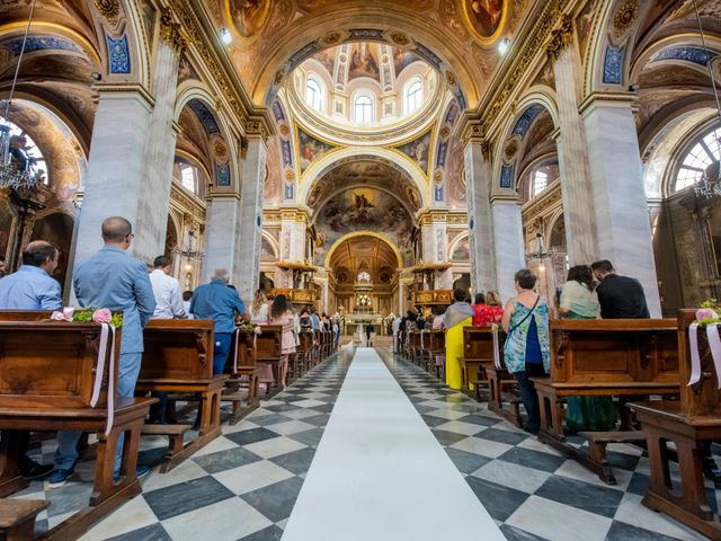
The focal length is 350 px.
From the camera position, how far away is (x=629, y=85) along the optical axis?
578cm

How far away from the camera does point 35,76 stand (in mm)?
9391

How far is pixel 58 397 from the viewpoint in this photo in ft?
5.93

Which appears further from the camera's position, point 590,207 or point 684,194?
point 684,194

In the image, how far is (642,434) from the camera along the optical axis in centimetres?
226

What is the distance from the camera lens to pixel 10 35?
7.60 metres

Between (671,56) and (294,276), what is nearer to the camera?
(671,56)

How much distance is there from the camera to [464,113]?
1041 cm

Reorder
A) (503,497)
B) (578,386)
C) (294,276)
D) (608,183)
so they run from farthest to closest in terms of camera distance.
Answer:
1. (294,276)
2. (608,183)
3. (578,386)
4. (503,497)

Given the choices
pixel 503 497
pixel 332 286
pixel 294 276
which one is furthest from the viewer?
pixel 332 286

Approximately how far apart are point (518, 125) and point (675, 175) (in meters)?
8.11

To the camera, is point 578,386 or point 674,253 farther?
point 674,253

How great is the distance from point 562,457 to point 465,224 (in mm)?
18296

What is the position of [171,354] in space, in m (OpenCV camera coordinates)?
(-1.62, 0.72, 3.02)

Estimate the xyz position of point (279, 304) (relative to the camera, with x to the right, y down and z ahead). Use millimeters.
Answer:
(-1357, 579, 5930)

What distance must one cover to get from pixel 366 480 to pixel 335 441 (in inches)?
32.0

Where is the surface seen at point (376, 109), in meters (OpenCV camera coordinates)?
(1.02, -10.06, 22.06)

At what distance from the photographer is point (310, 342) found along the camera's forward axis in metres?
8.97

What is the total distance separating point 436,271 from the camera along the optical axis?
1952 cm

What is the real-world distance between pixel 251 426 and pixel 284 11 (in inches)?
423

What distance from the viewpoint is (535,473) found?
2.22 metres

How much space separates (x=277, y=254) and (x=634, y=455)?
18.6 metres

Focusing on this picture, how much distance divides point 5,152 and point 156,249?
4.34 meters
